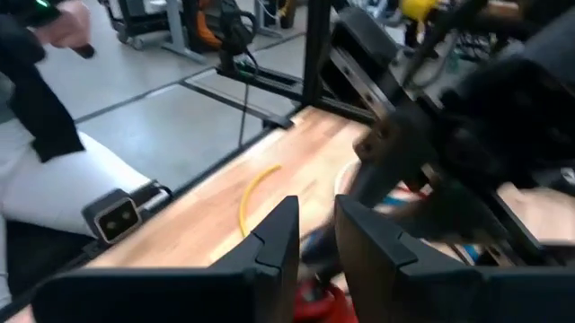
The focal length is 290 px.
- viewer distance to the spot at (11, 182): 538 mm
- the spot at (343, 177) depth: 444 mm
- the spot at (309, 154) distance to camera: 489 mm
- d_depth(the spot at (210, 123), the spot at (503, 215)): 1901 mm
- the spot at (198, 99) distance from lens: 2333 mm
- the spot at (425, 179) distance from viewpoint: 153 mm
